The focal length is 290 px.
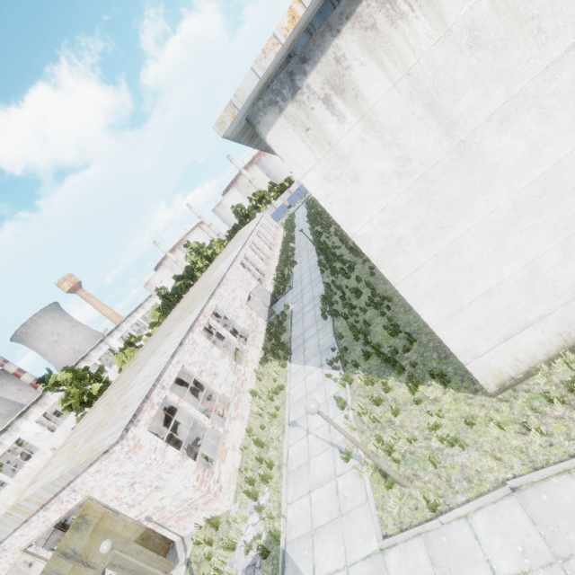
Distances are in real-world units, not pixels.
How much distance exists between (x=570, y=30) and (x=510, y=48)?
2.64ft

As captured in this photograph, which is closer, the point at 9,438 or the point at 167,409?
the point at 167,409

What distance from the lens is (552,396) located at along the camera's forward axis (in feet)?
19.6

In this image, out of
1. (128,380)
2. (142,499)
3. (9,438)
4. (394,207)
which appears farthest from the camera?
(9,438)

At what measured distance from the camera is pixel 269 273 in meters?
31.7

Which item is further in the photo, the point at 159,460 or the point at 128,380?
the point at 128,380

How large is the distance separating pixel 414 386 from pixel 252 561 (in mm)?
6948

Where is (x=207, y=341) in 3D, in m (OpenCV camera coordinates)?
(-4.45, 3.04, 16.08)

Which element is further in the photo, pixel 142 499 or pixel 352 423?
pixel 142 499

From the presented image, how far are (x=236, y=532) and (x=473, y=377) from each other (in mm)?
9043

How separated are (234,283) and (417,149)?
2000cm

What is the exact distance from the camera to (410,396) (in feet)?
27.8

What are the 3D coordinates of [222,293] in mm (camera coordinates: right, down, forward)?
(-4740, 425, 20922)

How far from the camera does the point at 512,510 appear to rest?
521cm

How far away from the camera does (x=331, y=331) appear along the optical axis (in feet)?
46.7

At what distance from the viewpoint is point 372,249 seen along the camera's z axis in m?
5.43

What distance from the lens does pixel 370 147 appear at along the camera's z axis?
15.6ft

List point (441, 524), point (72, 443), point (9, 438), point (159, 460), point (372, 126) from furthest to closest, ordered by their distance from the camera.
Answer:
point (9, 438) → point (72, 443) → point (159, 460) → point (441, 524) → point (372, 126)

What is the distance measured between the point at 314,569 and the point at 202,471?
17.9 ft

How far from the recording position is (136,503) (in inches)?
425

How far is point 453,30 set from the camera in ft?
13.5

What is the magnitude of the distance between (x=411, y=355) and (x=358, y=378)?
206 cm

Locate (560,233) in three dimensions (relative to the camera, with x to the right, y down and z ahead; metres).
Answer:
(4.95, -0.99, 5.21)
